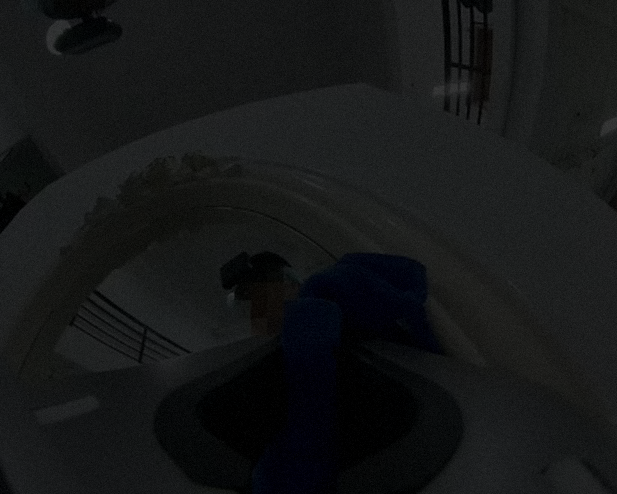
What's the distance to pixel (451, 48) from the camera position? Pixel (451, 48) is at a depth of 69.6 inches.
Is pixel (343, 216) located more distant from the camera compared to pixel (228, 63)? no
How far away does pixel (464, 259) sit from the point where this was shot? The camera is separated from pixel (464, 259) by 3.8 inches.
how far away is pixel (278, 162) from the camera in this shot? The picture puts pixel (278, 162) at a depth of 8.3 inches.
